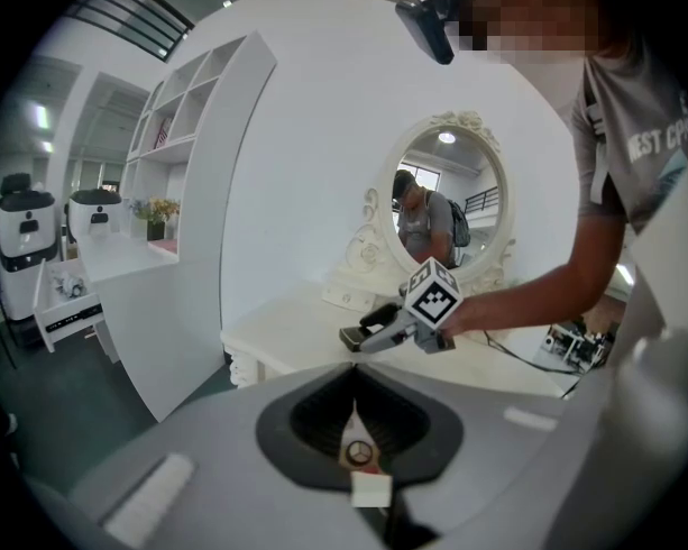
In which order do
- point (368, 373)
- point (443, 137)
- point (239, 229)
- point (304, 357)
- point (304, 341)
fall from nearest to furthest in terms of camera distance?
point (368, 373) → point (304, 357) → point (304, 341) → point (443, 137) → point (239, 229)

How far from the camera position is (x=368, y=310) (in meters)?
0.540

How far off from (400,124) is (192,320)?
4.142 feet

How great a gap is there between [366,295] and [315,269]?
26.5 centimetres

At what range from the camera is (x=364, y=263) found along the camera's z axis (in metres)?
0.619

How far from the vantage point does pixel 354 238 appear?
0.610m

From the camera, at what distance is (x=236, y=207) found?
28.31 inches

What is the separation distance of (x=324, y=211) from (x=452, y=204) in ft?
1.672

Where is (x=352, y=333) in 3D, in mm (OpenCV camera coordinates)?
(18, 118, 325)

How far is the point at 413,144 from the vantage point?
512 mm

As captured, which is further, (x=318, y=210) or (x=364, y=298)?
(x=318, y=210)

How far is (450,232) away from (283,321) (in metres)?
0.651

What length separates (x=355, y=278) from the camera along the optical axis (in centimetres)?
60.5

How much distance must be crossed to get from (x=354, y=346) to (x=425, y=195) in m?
0.596

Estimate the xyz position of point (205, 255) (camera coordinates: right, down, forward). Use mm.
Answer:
(-661, -97, 682)

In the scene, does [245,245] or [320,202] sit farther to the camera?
[245,245]

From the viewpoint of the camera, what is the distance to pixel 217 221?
27.43 inches

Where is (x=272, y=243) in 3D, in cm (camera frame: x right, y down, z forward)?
(-31.9, -14.3, 71.5)

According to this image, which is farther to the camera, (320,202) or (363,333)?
(320,202)

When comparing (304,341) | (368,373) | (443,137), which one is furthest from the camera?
(443,137)

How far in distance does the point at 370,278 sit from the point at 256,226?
56.4cm

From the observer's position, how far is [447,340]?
269 mm

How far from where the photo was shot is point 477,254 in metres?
0.571
